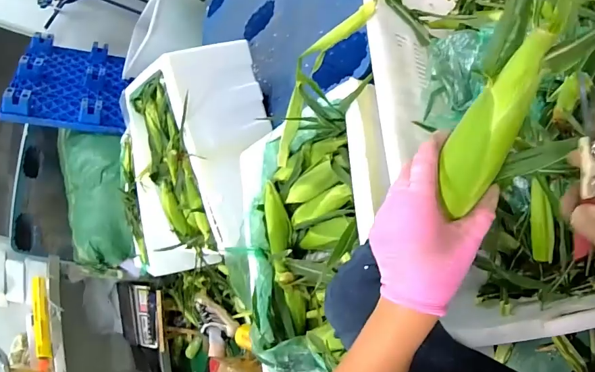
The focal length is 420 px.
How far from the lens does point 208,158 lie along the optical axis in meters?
1.18

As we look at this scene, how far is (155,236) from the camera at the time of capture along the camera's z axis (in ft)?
5.07

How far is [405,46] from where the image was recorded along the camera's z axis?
698 mm

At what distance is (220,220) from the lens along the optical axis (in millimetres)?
1217

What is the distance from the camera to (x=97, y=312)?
2.32m

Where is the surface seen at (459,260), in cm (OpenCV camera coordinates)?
(12.7, 6.2, 31.4)

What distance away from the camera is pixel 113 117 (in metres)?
2.27

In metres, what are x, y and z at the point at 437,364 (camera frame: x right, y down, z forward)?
(0.150, 0.212, 0.432)

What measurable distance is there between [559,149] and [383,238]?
0.562 ft

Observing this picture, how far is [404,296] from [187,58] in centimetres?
98.4

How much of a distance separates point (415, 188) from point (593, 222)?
14.6cm

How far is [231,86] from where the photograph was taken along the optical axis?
1.23m

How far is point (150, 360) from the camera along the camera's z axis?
85.24 inches

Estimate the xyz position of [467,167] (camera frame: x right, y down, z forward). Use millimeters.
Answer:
(133, -13, 307)

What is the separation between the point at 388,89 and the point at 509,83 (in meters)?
0.38

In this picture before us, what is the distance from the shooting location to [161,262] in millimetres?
1581

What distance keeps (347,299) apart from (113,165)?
1899mm
